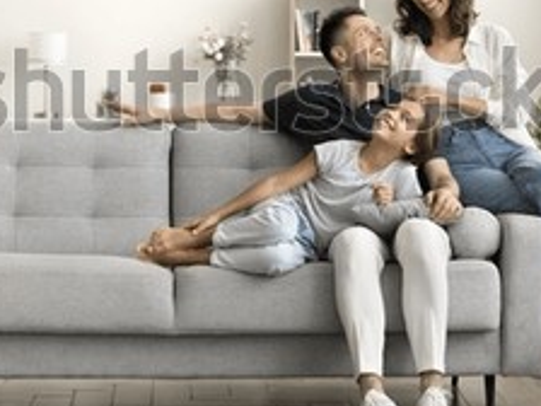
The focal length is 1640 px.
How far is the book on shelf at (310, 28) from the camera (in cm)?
844.5
